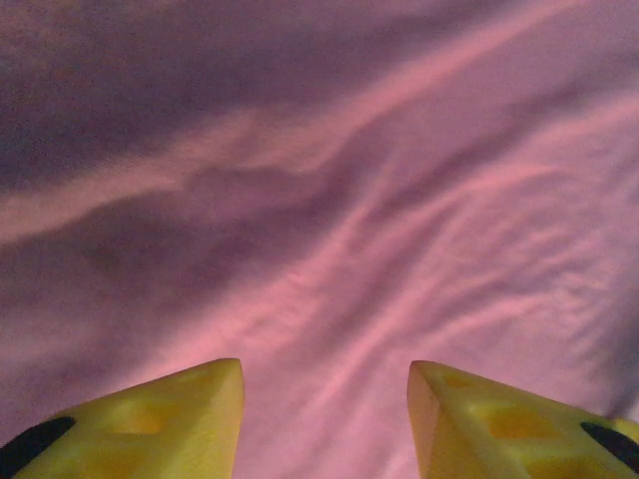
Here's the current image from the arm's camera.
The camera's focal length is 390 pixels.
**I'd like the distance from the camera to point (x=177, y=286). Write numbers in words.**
Twelve centimetres

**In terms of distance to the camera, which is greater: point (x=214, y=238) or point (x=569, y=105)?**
Point (x=569, y=105)

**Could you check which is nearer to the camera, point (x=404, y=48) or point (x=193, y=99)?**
Point (x=193, y=99)

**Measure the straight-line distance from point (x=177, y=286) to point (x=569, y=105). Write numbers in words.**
Nineteen centimetres

